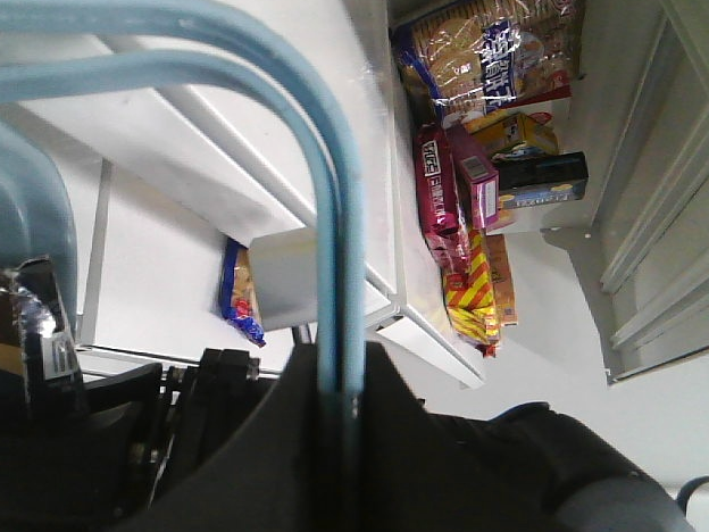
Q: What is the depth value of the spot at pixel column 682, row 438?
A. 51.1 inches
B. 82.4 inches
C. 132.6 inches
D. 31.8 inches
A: A
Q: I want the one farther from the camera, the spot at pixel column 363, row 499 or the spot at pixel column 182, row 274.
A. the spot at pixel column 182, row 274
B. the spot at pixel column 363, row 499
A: A
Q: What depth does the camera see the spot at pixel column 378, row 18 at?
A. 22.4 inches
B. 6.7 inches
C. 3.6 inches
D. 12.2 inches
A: A
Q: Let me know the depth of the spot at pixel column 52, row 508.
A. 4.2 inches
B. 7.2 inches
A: B
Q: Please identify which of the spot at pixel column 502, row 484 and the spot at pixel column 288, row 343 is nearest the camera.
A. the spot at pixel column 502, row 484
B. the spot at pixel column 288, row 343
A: A
